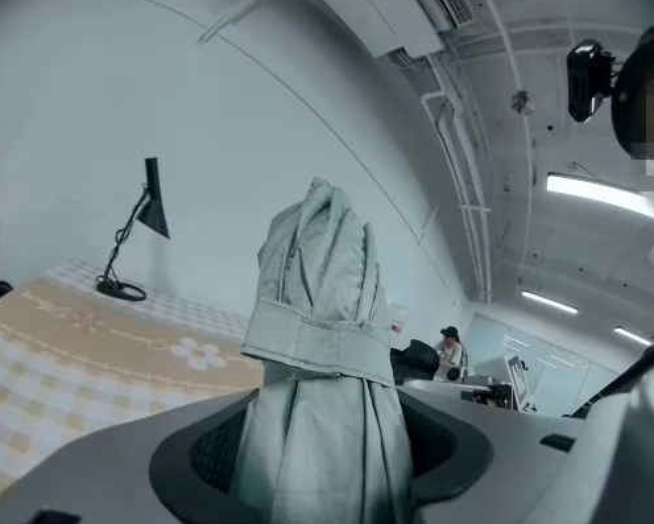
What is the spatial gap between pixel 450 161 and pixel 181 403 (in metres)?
2.436

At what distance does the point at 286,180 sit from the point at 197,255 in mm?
691

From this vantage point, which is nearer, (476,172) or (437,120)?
(437,120)

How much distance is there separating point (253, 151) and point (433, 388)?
4.215 feet

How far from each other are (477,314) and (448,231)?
2862mm

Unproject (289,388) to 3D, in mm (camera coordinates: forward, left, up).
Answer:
(84, 18, -61)

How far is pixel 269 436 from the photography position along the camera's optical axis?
0.067 m

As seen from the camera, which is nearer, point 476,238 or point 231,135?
point 231,135

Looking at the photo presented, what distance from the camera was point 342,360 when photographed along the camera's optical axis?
8.7 cm

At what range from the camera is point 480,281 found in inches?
135.55

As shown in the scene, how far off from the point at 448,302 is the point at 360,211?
302.7 cm

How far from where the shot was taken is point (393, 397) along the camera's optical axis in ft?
0.266

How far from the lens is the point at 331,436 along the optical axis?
0.226ft

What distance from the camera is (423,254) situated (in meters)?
2.417

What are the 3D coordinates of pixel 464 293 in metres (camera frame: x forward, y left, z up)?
(4.002, -3.168, -0.655)

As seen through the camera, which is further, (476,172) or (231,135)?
(476,172)

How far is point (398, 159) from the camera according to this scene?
1.820 meters

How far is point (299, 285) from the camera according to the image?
0.101 meters

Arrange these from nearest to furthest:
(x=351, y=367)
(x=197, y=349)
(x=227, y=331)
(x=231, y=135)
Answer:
(x=351, y=367) → (x=197, y=349) → (x=227, y=331) → (x=231, y=135)

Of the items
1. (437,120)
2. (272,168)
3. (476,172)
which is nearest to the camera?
(272,168)

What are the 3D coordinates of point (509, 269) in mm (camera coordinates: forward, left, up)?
(3640, -4180, -57)

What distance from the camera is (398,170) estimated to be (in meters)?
1.847

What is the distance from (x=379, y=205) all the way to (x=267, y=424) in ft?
6.076
